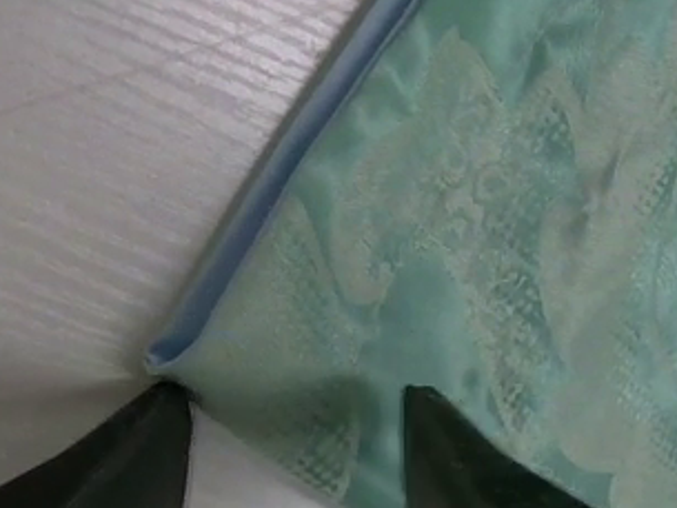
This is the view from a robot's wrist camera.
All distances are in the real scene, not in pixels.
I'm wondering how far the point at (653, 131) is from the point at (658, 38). Around 0.017 m
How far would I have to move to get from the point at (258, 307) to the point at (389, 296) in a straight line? Around 0.023 m
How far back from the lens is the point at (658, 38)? Around 0.162 m
